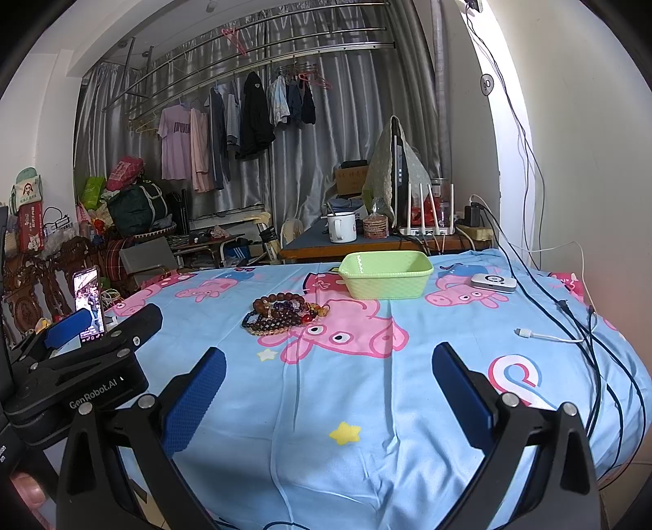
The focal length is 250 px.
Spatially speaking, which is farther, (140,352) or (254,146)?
(254,146)

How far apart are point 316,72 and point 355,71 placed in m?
0.346

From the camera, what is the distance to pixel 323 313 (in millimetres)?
404

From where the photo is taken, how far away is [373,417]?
0.205m

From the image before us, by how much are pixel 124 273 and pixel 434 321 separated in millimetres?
2016

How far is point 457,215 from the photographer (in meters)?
0.782

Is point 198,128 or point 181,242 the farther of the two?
point 181,242

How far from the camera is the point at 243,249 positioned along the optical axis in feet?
7.392

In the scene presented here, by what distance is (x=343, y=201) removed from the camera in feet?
5.123

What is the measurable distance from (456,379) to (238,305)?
45.3 centimetres

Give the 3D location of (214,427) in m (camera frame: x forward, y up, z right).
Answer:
(0.199, -0.150, -0.114)

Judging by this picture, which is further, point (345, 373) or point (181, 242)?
point (181, 242)

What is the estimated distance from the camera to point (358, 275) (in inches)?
16.48

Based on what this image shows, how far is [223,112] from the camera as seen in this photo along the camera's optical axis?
4.833 ft

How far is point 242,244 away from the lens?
7.378ft

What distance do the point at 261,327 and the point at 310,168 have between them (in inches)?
72.13

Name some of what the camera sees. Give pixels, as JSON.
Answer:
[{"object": "green basket", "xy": [385, 274]}]

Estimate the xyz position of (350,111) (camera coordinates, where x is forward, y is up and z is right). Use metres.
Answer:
(1.737, 1.370, 0.186)
